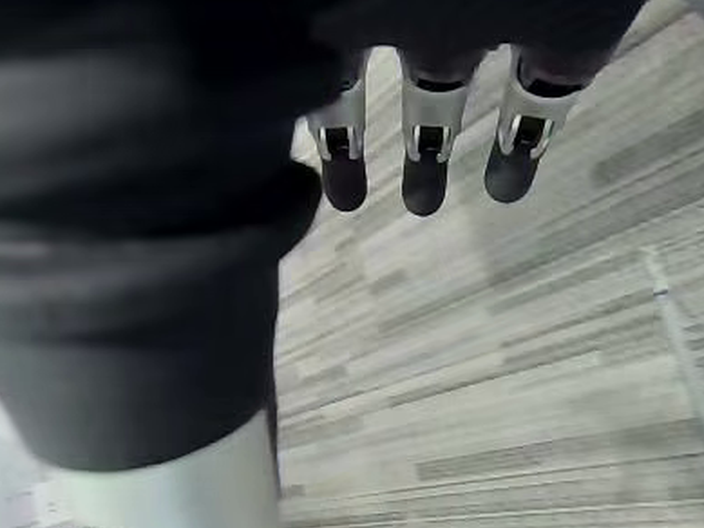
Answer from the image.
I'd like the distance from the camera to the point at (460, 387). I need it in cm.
About 85.2 cm

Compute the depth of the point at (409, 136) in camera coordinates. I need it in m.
About 0.162 m

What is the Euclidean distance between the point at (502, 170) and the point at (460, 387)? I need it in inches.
About 28.8 in

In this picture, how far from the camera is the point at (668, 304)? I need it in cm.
About 60.0 cm

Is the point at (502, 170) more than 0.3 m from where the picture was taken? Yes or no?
No

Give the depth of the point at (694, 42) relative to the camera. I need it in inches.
About 21.8 in

